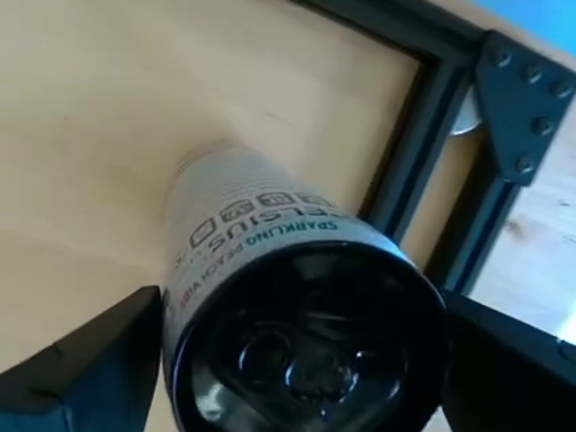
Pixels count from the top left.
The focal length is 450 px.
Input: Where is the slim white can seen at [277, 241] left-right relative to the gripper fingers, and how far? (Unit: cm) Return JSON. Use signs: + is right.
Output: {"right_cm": -0.4}
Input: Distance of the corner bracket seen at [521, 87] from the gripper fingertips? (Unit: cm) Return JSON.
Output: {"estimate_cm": 18.5}
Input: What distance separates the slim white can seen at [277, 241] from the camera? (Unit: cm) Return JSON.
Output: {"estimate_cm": 8.2}
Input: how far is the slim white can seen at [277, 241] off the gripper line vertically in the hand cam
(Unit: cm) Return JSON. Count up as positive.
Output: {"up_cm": 2.6}
